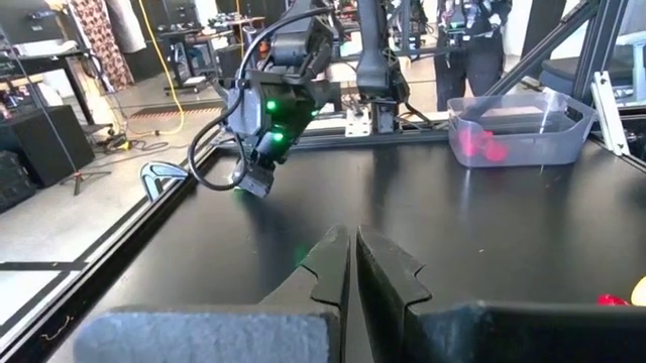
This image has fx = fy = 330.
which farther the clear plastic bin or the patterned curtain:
patterned curtain
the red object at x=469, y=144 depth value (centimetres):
51
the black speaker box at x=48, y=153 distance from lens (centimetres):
272
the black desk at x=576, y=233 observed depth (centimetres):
37
